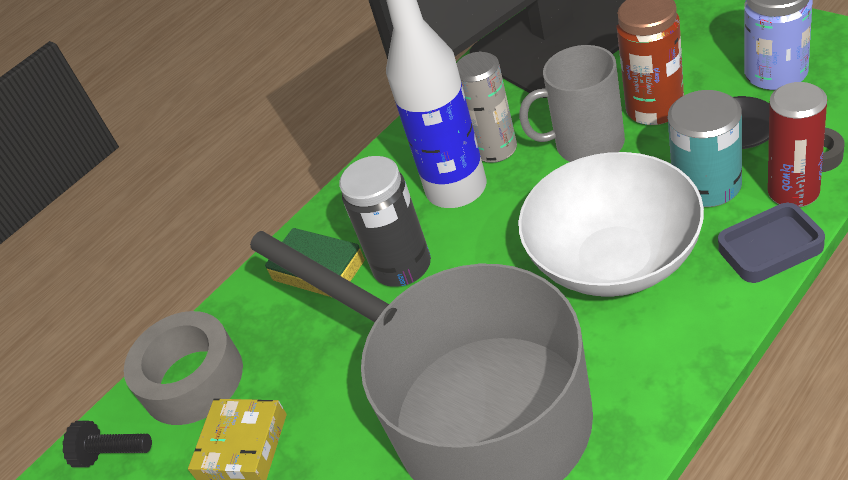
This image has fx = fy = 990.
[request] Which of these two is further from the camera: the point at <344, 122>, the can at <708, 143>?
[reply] point at <344, 122>
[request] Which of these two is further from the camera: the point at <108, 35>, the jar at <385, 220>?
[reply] point at <108, 35>
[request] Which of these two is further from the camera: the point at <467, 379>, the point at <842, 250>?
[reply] point at <842, 250>
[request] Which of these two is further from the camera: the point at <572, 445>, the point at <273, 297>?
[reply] point at <273, 297>
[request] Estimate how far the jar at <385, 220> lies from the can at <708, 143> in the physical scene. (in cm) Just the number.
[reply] 33.9
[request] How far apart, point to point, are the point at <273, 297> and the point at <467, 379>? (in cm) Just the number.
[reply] 27.2
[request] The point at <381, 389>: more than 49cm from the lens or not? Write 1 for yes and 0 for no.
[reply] 1
